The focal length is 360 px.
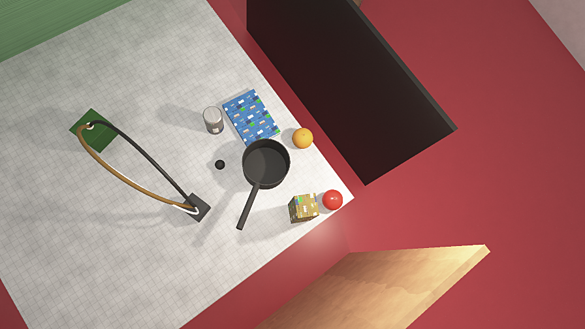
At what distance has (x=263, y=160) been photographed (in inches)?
52.96

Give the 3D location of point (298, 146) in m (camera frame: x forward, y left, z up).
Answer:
(1.333, -0.023, 0.067)

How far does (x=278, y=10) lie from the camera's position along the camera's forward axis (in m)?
1.712

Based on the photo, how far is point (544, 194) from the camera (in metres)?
2.170

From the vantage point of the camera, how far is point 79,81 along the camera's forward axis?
4.392ft

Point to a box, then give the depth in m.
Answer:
(303, 208), 1.138 m

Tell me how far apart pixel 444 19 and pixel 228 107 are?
1.808 meters

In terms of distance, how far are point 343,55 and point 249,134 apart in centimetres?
50.9

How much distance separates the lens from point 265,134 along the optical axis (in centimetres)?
135.1

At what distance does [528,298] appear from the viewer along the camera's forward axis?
1994 mm

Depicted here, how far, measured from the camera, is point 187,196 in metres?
1.113

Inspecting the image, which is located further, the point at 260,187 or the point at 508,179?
the point at 508,179

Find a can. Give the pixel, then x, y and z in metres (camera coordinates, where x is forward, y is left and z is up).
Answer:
(213,120), at (1.237, 0.272, 0.152)

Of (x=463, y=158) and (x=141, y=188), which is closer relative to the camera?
(x=141, y=188)

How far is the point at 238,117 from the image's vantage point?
4.446 ft

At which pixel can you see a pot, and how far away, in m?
(263, 169), 1.336 m

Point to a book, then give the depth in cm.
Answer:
[251, 117], 136.1 cm

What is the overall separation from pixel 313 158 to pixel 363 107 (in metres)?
0.369

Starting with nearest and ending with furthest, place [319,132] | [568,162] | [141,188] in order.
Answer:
[141,188] < [319,132] < [568,162]

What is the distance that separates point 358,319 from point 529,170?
1.837m

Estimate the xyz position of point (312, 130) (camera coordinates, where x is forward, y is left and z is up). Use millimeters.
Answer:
(2089, -116, 196)
